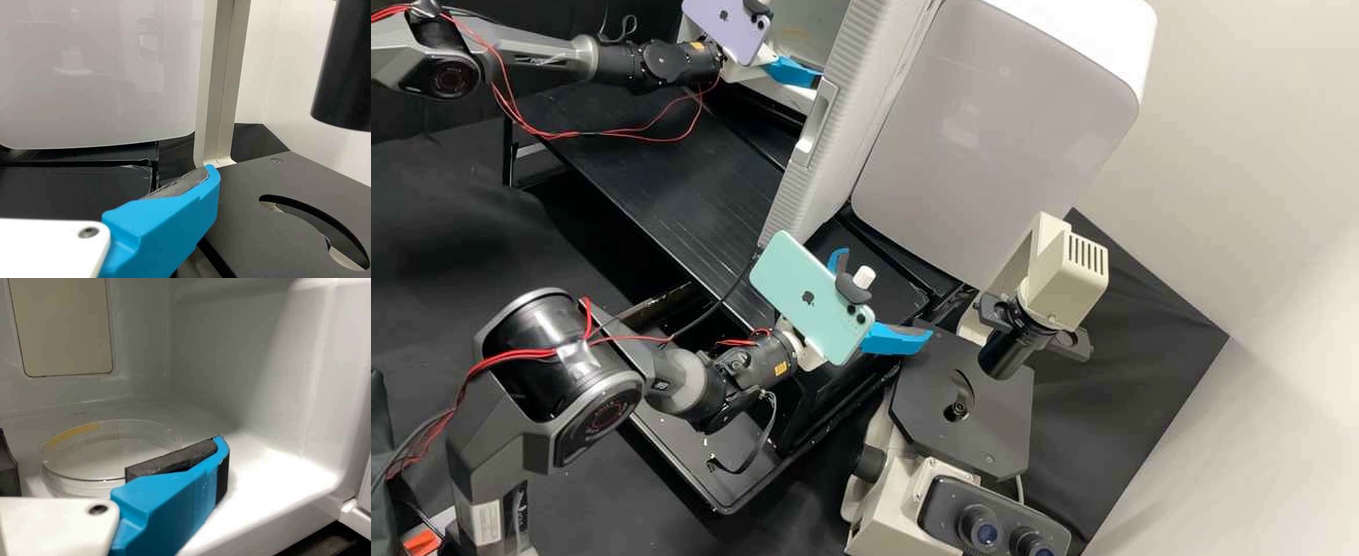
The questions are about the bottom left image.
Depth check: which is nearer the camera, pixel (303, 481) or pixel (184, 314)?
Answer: pixel (303, 481)
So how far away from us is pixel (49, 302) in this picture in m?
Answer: 0.282
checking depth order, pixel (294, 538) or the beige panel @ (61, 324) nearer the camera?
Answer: pixel (294, 538)
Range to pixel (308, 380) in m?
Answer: 0.177
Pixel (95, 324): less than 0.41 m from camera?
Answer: yes
